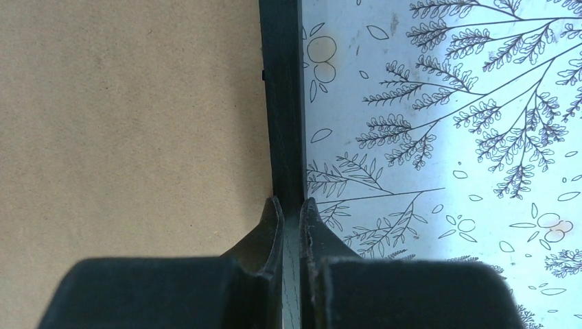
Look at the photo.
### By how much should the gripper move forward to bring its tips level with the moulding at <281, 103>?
~1.0 in.

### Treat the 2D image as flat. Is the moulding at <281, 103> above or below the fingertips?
Above.

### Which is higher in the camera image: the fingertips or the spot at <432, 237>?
The fingertips.

